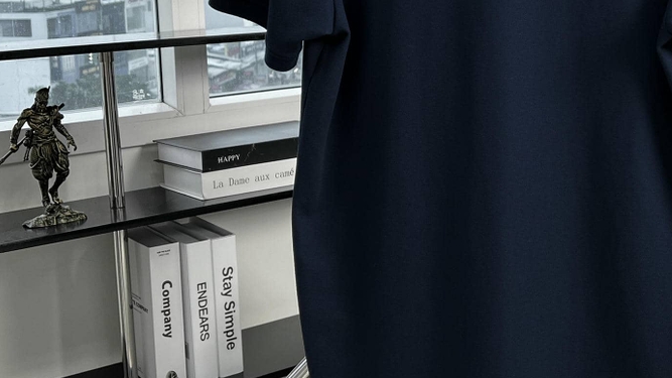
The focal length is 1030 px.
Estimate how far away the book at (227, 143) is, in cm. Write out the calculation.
Endpoints: (158, 158), (297, 138)
True span ≈ 25.1 cm
Span in pixels = sqrt((297 - 158)^2 + (158 - 138)^2) = 140 px
Depth = focal length * true span / span in pixels = 1030 * 25.1 / 140 = 184.7 cm
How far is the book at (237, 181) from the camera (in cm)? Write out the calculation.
Endpoints: (162, 181), (294, 176)
True span ≈ 23.5 cm
Span in pixels = sqrt((294 - 162)^2 + (181 - 176)^2) = 132 px
Depth = focal length * true span / span in pixels = 1030 * 23.5 / 132 = 183.4 cm
